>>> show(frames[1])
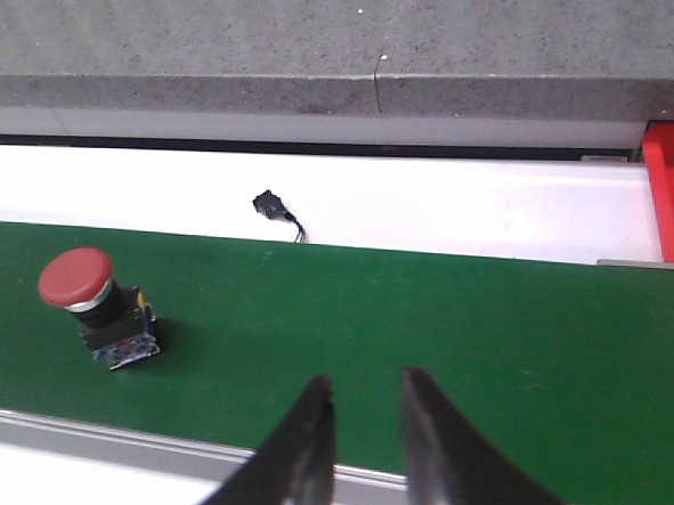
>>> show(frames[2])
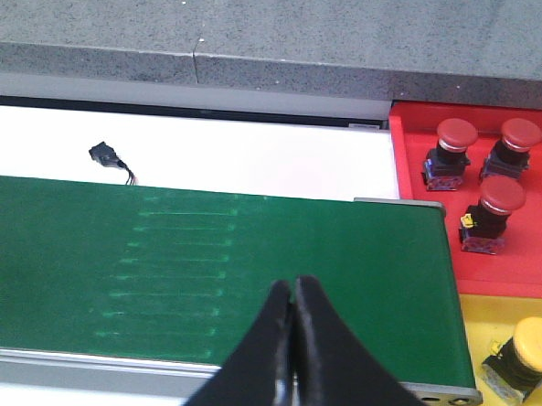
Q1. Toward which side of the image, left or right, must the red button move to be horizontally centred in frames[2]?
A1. left

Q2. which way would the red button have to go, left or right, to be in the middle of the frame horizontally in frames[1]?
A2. right

